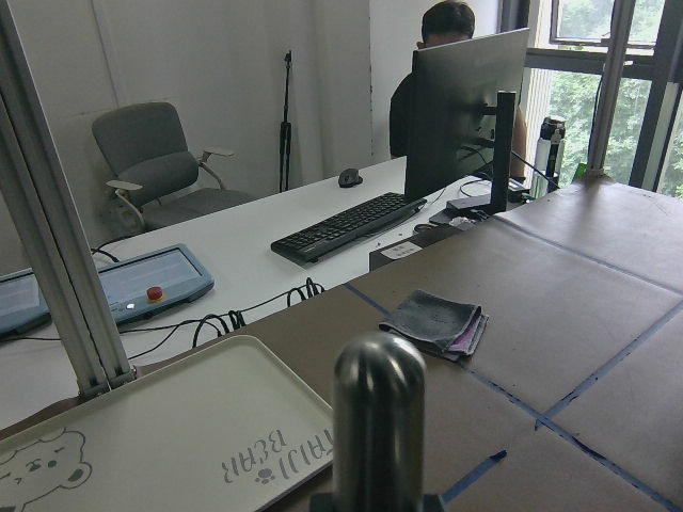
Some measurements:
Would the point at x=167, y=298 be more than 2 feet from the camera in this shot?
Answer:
Yep
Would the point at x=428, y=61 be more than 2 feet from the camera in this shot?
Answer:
Yep
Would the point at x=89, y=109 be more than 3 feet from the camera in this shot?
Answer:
Yep
